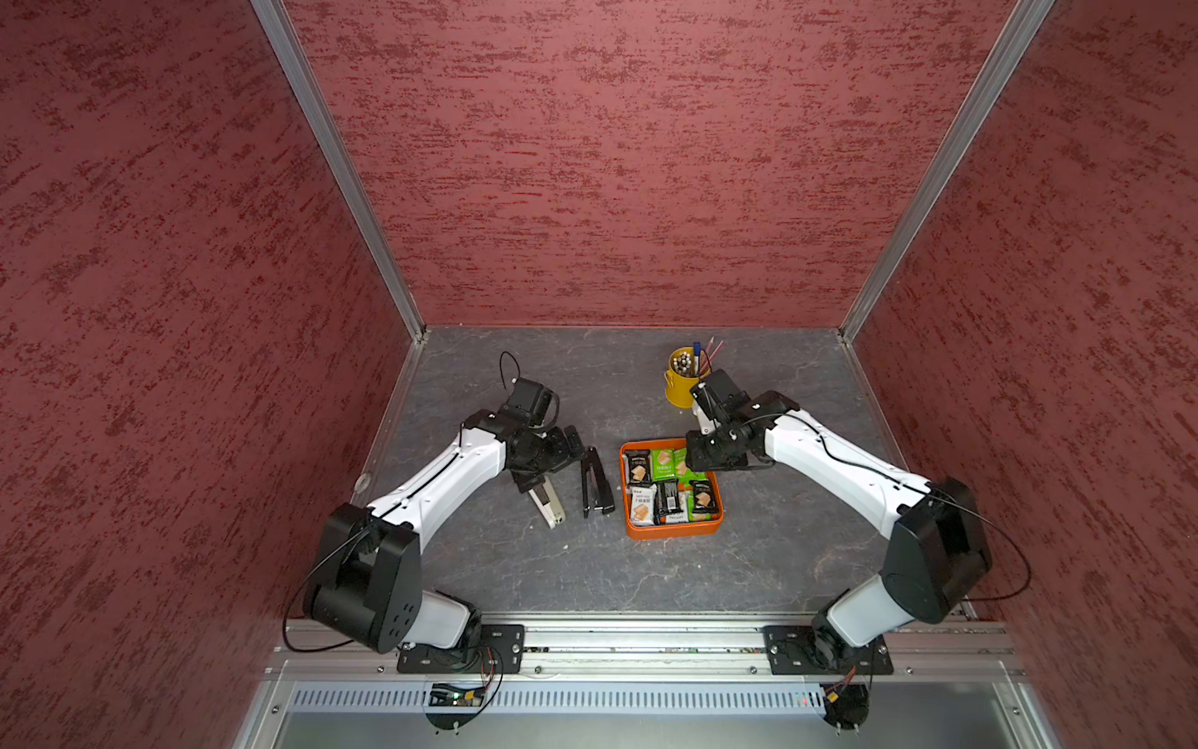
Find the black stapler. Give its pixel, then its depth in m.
(597, 496), 0.908 m
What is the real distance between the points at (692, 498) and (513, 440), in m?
0.441
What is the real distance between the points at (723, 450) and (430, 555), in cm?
58.4
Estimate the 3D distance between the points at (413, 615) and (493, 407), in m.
0.633
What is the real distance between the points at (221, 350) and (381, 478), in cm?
41.9
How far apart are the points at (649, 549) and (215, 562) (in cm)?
67.4
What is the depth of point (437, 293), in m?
1.182
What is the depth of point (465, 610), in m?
0.647
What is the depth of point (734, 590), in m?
0.822
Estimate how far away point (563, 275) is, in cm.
113.8
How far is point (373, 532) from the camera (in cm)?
46.1
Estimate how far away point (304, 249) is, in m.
0.821
